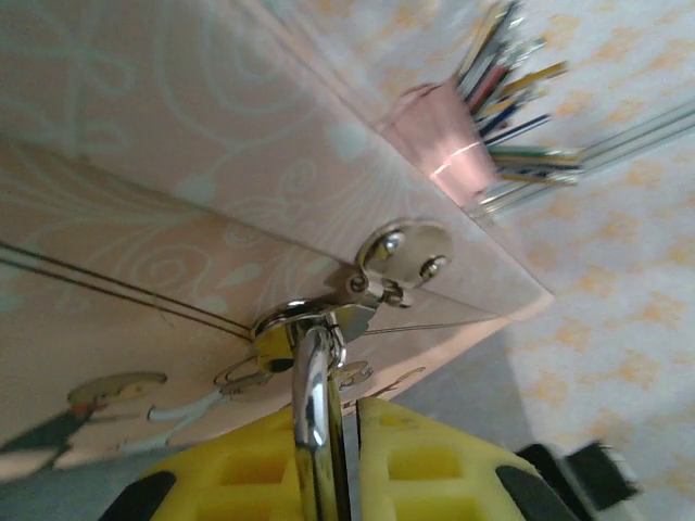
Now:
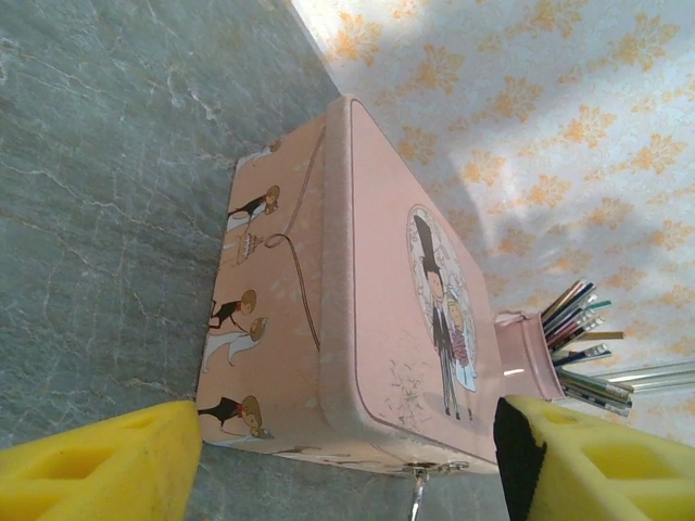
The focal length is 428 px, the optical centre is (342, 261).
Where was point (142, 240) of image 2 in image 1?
out of view
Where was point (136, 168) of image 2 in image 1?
out of view
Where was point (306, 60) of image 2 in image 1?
out of view
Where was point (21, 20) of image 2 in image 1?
out of view
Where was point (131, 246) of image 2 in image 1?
out of view
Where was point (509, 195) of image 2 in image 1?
out of view
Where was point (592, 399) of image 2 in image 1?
[534, 173]
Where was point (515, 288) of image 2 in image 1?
[428, 80]
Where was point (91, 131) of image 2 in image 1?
out of view
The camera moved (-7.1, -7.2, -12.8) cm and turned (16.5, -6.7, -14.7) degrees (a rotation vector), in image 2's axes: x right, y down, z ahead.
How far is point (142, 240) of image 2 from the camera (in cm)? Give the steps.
In image 1: out of view, so can't triangulate
Depth: about 19.3 cm
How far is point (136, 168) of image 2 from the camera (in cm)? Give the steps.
In image 1: out of view, so can't triangulate
Depth: about 20.1 cm
